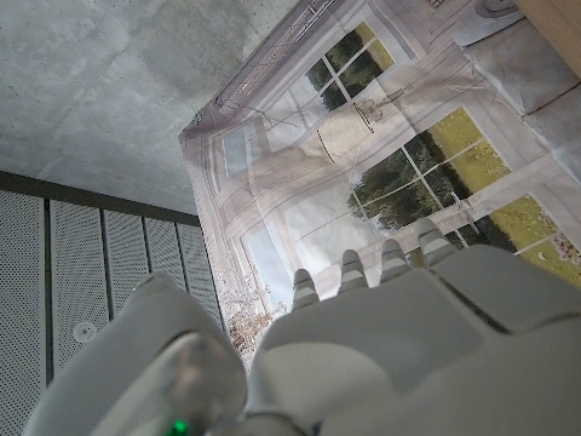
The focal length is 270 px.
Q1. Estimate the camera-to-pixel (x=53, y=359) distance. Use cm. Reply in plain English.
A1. From the lens, pixel (x=53, y=359) is about 96.0 centimetres away.

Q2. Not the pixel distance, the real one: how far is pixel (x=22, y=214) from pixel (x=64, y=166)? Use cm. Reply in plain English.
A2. The segment joining pixel (x=22, y=214) and pixel (x=64, y=166) has a length of 21.8 centimetres.

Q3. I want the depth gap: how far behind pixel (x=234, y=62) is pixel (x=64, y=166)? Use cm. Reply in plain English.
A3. The difference in camera distance, pixel (x=64, y=166) minus pixel (x=234, y=62), is 15.5 centimetres.

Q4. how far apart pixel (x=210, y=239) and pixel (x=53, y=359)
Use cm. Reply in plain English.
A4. The distance separating pixel (x=210, y=239) and pixel (x=53, y=359) is roughly 71.5 centimetres.

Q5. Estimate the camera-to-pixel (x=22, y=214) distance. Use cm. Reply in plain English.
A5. The depth of pixel (x=22, y=214) is 109.4 centimetres.

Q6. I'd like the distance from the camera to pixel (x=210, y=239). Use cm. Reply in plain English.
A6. Measured from the camera, pixel (x=210, y=239) is 76.8 centimetres away.

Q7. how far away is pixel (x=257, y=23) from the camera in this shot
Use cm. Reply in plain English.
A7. The depth of pixel (x=257, y=23) is 92.7 centimetres.

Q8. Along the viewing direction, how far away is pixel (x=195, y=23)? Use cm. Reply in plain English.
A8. In camera coordinates, pixel (x=195, y=23) has a depth of 87.6 centimetres.

